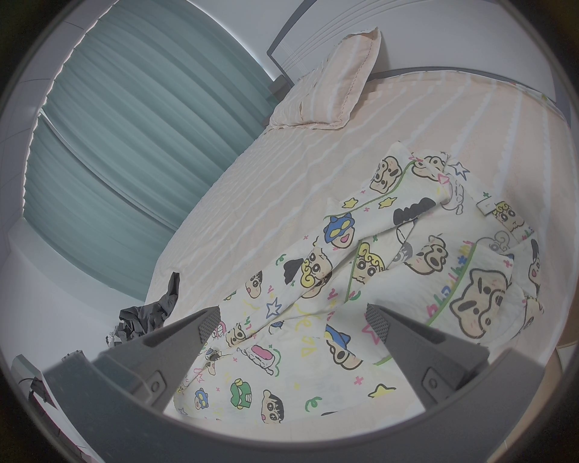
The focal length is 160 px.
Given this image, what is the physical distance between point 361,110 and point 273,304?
51.9 centimetres

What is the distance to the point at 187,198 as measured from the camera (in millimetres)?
1367

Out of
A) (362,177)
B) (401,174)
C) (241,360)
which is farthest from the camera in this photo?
(362,177)

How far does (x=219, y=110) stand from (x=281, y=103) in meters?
0.74

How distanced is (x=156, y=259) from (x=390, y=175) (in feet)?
7.26

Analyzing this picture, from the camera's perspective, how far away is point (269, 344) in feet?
0.54

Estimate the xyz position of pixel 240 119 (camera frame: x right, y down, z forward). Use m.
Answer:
(-0.449, -1.029, 1.206)

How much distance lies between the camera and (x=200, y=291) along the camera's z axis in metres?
0.36

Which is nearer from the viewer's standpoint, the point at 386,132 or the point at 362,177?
the point at 362,177

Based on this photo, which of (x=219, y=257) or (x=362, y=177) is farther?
(x=219, y=257)

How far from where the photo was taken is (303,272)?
176 millimetres

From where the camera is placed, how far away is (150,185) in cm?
115.2

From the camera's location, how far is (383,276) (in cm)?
10.4

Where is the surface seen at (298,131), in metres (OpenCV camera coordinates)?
(0.035, -0.373, 0.522)

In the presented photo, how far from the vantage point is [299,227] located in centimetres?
25.6

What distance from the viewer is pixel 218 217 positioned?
56.0 cm

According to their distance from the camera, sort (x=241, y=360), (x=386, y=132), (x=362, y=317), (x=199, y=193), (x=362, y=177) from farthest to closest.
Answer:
(x=199, y=193) → (x=386, y=132) → (x=362, y=177) → (x=241, y=360) → (x=362, y=317)

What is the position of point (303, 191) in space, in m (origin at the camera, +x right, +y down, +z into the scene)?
(0.028, -0.079, 0.303)

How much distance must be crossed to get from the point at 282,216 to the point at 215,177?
4.510 feet

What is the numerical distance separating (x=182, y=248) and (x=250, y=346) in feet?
2.47

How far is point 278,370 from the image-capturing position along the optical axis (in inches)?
5.52

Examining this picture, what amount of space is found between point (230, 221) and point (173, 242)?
955mm
